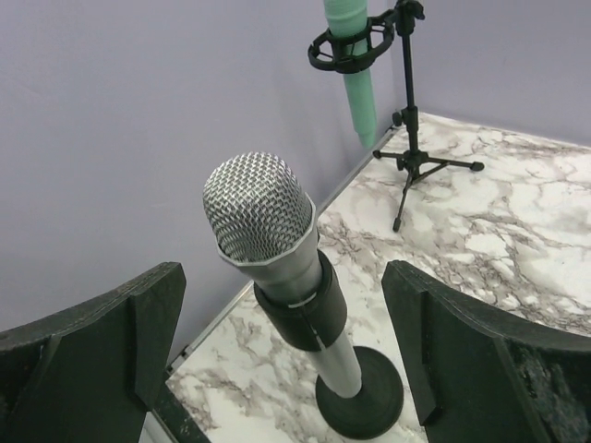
Where is the round-based stand at (362, 417) left-right relative to the gripper fingers, and how far? Use a full sentence.
The sideways correction needed to align the end effector with the round-based stand at (362, 417) is 3.2 in right.
Tell me whether the jaws would still fall short of the microphone at (345, 16) once pushed 7 in along their axis. Return a boolean.
True
How far ahead of your fingertips is the round-based stand at (362, 417), counting only the way the gripper faces? Use a full sentence.
The axial distance from the jaws to the round-based stand at (362, 417) is 0.7 in.
pointing line of jaws within 2 in of the microphone at (345, 16)
Return a boolean.
False
